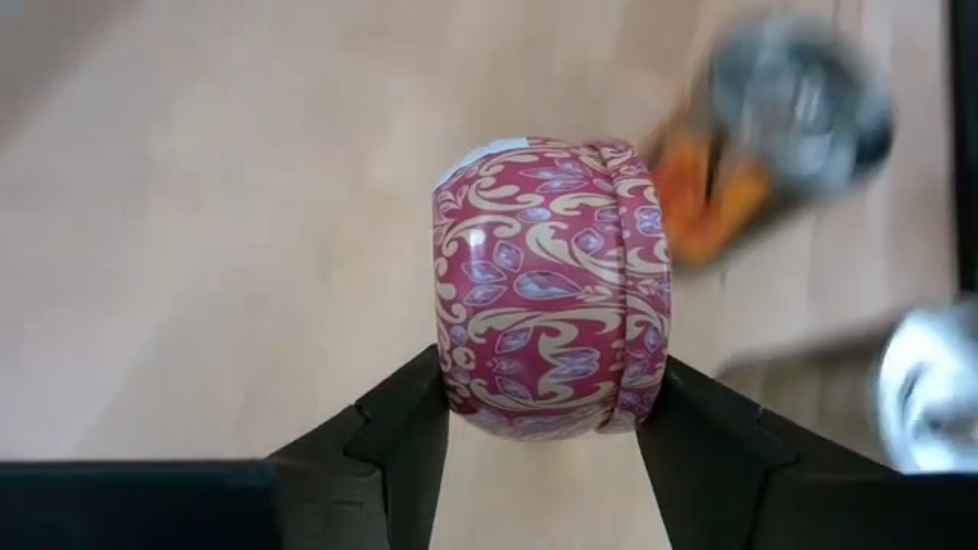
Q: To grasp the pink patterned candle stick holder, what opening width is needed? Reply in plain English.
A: 3.9 cm wide.
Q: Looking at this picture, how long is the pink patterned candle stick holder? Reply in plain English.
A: 5.6 cm, roughly.
